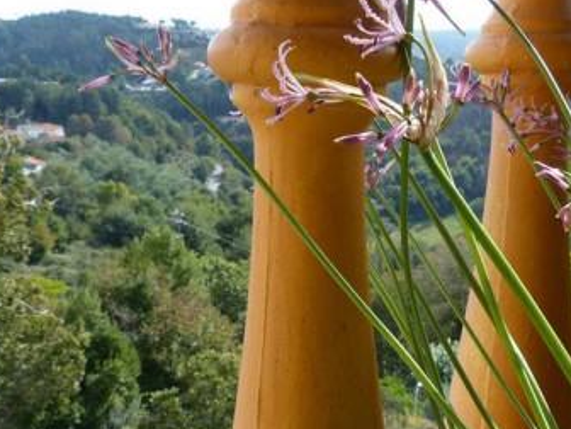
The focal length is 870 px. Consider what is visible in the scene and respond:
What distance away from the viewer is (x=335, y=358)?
2.23 feet

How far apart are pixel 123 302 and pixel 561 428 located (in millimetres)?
2115

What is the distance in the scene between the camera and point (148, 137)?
150 cm

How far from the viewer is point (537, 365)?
3.07ft

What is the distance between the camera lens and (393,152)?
45cm

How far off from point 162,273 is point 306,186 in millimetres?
1777

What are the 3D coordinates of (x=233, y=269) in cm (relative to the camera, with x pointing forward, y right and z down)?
(160, -10, 10)

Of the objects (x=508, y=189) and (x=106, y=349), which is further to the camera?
(x=106, y=349)

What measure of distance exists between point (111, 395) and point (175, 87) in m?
2.56

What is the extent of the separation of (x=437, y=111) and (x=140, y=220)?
191cm

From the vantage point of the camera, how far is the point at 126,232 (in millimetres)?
2429

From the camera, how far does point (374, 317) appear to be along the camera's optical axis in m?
0.48

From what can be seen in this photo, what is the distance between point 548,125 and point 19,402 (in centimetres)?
251

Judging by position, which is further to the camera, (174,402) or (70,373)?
(70,373)

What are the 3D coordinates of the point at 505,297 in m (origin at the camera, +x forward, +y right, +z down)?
(0.93, 0.24, 0.09)

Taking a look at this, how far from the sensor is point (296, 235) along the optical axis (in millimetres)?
675

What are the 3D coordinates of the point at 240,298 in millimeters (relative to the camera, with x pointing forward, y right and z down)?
(1661, -86, 162)

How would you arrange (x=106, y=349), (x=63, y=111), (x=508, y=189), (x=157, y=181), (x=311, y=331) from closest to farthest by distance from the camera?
(x=311, y=331) → (x=508, y=189) → (x=63, y=111) → (x=157, y=181) → (x=106, y=349)

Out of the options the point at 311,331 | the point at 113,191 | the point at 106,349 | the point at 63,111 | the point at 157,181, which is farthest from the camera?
the point at 106,349

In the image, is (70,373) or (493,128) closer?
(493,128)

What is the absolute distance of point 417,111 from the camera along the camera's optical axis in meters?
0.40

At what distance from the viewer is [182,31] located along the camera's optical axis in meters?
0.87

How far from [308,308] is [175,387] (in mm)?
1949
